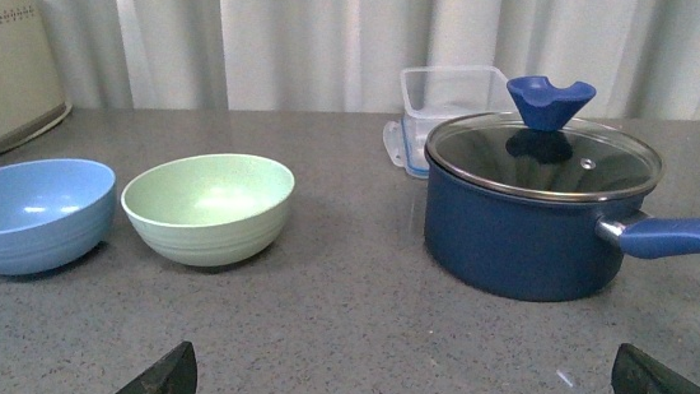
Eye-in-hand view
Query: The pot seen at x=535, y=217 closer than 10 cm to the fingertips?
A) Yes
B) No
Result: B) No
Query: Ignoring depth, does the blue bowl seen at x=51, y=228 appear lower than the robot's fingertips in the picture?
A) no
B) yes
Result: A) no
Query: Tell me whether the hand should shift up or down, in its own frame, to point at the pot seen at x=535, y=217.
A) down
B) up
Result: A) down
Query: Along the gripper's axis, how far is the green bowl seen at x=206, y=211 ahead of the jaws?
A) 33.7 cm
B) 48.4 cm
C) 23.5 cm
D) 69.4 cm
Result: A) 33.7 cm
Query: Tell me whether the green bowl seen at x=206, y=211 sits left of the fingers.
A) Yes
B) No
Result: A) Yes
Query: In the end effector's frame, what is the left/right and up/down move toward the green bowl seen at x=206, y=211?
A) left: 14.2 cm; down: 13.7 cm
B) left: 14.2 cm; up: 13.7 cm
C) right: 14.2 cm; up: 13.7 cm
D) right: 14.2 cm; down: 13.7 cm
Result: A) left: 14.2 cm; down: 13.7 cm
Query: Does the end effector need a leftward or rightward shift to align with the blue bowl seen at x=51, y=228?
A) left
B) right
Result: A) left
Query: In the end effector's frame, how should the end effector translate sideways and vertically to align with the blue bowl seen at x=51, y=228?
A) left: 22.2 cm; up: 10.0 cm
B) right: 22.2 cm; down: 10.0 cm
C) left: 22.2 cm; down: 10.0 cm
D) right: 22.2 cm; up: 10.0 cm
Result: C) left: 22.2 cm; down: 10.0 cm
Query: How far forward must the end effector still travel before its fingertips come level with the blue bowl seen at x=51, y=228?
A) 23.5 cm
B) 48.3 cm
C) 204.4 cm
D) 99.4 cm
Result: A) 23.5 cm
